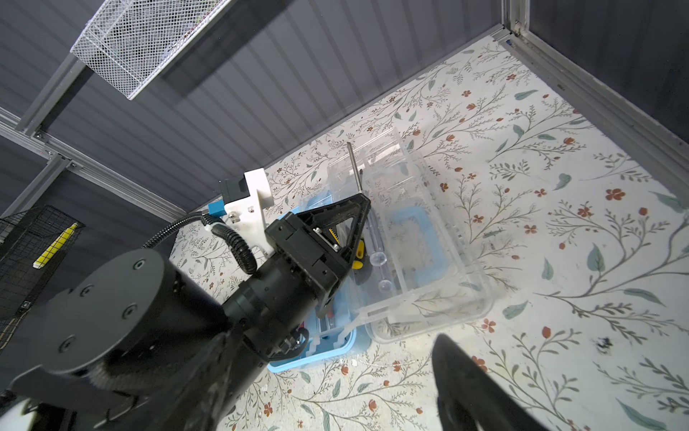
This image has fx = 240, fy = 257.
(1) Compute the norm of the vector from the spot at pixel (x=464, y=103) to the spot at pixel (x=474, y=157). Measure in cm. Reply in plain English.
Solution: distance from the spot at pixel (x=464, y=103) to the spot at pixel (x=474, y=157) is roughly 13.5cm
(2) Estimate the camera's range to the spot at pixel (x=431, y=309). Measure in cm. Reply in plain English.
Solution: In camera coordinates, the spot at pixel (x=431, y=309) has a depth of 34.1cm.
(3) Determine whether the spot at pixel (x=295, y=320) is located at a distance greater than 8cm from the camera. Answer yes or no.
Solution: yes
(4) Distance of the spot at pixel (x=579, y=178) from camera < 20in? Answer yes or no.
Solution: yes
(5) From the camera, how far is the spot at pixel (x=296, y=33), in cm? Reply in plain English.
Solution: The camera sees the spot at pixel (x=296, y=33) at a depth of 55.4cm.
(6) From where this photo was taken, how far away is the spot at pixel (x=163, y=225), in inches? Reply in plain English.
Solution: Seen from the camera, the spot at pixel (x=163, y=225) lies at a depth of 37.1in.
